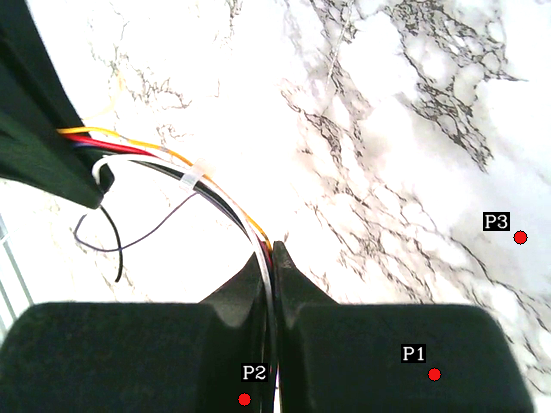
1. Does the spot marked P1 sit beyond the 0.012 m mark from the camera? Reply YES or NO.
YES.
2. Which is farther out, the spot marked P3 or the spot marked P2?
The spot marked P3.
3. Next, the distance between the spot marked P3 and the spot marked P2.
0.211 m.
